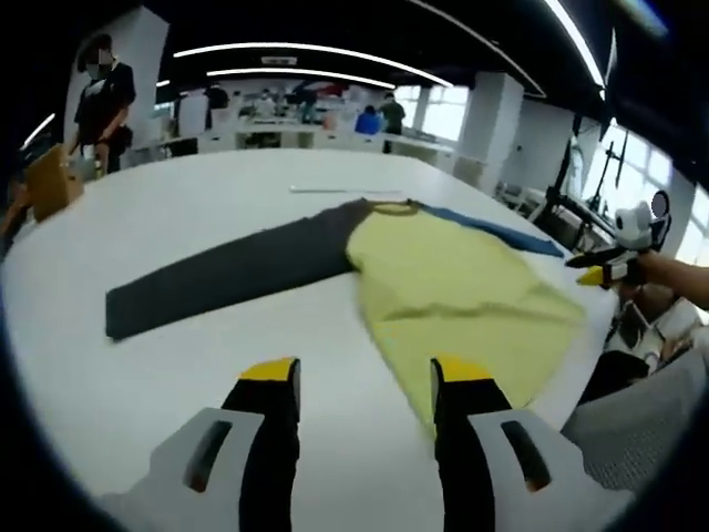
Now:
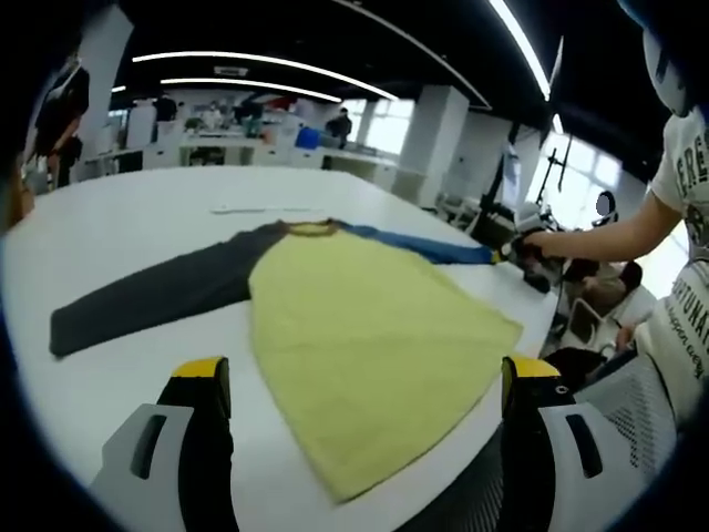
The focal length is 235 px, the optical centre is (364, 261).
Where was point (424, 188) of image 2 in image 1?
[484, 177]
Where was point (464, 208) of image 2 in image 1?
[524, 199]
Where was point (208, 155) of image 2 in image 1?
[263, 141]
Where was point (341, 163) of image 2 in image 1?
[402, 148]
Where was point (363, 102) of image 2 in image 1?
[418, 89]
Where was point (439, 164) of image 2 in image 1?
[497, 152]
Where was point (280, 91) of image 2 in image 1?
[332, 78]
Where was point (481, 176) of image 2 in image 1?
[539, 166]
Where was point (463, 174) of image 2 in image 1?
[521, 163]
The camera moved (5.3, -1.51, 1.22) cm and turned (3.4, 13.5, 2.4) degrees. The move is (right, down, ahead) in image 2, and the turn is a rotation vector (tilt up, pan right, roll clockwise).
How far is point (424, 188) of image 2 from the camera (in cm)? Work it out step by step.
Same point in image 1: (484, 177)
Lens distortion: too large to triangulate
Estimated depth: about 380.1 cm
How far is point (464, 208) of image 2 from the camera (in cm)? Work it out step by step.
Same point in image 1: (524, 199)
Lens distortion: too large to triangulate
Estimated depth: about 250.2 cm
